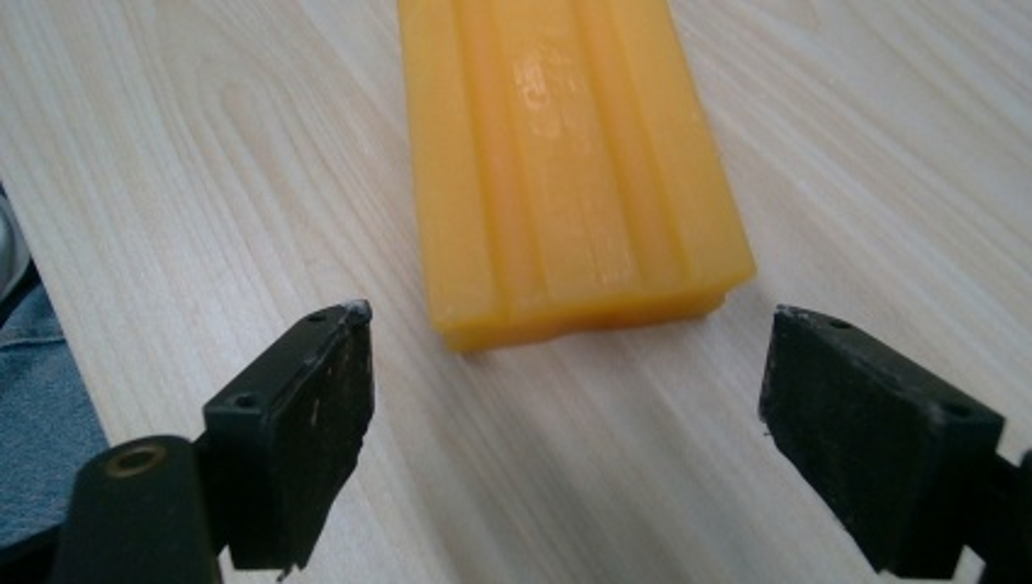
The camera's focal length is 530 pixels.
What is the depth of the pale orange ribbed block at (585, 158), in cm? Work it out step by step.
True size ≈ 7.2 cm
Edges: (414, 177), (712, 145)
Apparent size = √((712 - 414)² + (177 - 145)²) = 300 px
Distance from the camera = focal length · true size / apparent size = 530 · 7.2 / 300 = 12.7 cm
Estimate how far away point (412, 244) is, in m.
0.153
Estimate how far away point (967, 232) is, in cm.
15.0
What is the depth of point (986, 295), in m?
0.146
